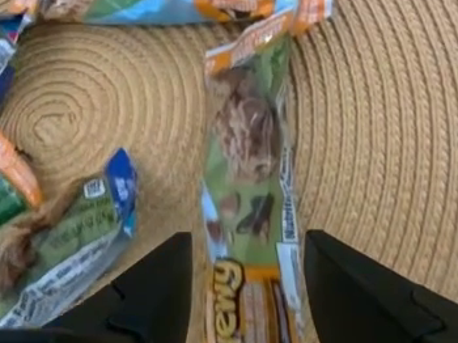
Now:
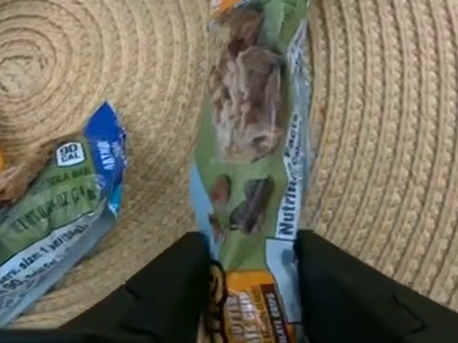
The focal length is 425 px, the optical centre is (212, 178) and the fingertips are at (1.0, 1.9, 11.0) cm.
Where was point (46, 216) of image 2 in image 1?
[77, 236]
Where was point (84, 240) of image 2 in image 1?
[105, 256]
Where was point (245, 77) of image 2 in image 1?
[245, 120]
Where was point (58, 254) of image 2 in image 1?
[85, 266]
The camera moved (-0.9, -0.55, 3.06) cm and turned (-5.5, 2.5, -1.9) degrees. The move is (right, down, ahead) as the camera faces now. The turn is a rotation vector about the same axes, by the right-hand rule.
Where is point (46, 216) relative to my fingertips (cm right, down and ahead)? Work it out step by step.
Match in image 1: (77, 236)
Lens distortion: small
Corrected for the turn = (77, 236) rotated by (5.5, -2.5, 1.9) degrees = (56, 191)
Disparity in y = 191 − 216 = -25 px
Pixels from centre = 191 − 178 = 13 px
Depth = (focal length × move down − pixels from centre × move ahead) ÷ disparity = (425 × (-0.55) − 13 × 3.06) ÷ (-25) = (-233.75 − 39.78) ÷ (-25) = -273.53 ÷ (-25) = 10.9 cm
Right of the camera = (x − centre x) × depth ÷ focal length = (46 − 212) × 10.9 ÷ 425 = -4.3 cm
Down from the camera = (y − centre y) × depth ÷ focal length = (216 − 178) × 10.9 ÷ 425 = 1.0 cm
From the fingertips = (right, down, depth) − fingertips = (-4.3, 1.0, 10.9) − (1.0, 1.9, 11.0) = (-5.3, -0.9, -0.1) cm
If I closed now, would that point be between the fingertips? no
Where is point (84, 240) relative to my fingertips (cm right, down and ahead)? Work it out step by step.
Match in image 1: (105, 256)
Lens distortion: small
Corrected for the turn = (105, 256) rotated by (5.5, -2.5, 1.9) degrees = (85, 211)
Disparity in y = 211 − 240 = -29 px
Pixels from centre = 211 − 178 = 33 px
Depth = (focal length × move down − pixels from centre × move ahead) ÷ disparity = (425 × (-0.55) − 33 × 3.06) ÷ (-29) = (-233.75 − 100.98) ÷ (-29) = -334.73 ÷ (-29) = 11.5 cm
Right of the camera = (x − centre x) × depth ÷ focal length = (84 − 212) × 11.5 ÷ 425 = -3.5 cm
Down from the camera = (y − centre y) × depth ÷ focal length = (240 − 178) × 11.5 ÷ 425 = 1.7 cm
From the fingertips = (right, down, depth) − fingertips = (-3.5, 1.7, 11.5) − (1.0, 1.9, 11.0) = (-4.5, -0.2, 0.5) cm
If I closed now, would that point be between the fingertips? maybe
